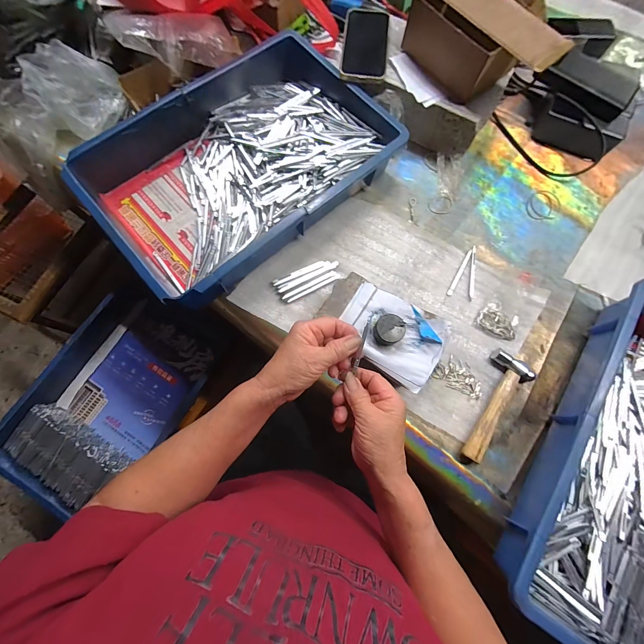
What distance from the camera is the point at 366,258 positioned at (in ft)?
1.564

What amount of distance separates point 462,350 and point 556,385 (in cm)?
14.1

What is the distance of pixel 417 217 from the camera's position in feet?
1.634

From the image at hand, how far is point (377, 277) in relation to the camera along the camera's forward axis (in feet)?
1.534

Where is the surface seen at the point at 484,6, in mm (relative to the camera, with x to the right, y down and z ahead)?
(226, -439, 419)

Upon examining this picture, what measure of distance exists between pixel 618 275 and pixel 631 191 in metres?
0.158

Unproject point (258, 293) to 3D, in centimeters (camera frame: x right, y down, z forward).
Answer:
(-9.4, -4.2, 44.8)

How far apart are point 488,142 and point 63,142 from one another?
73.7 cm

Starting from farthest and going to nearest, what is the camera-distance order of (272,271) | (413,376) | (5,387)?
(5,387), (272,271), (413,376)

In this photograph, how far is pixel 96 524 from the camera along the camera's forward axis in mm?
244

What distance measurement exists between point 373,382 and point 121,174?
494 mm

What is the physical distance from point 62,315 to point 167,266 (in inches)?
28.97

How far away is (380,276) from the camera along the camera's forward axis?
46.8 centimetres

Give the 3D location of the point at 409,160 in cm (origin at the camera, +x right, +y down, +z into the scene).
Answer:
(15.3, -28.3, 52.8)

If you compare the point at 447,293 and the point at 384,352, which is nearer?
the point at 384,352

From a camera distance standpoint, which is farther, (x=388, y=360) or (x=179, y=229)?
(x=179, y=229)

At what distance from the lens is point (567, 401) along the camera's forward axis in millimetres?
414

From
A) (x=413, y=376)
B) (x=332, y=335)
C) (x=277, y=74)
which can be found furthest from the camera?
(x=277, y=74)

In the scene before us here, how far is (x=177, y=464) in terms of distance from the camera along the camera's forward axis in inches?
11.10

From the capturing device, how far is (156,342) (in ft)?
2.278

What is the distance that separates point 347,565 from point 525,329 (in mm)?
395

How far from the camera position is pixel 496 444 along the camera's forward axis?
1.340ft

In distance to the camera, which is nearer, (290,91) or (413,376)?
(413,376)
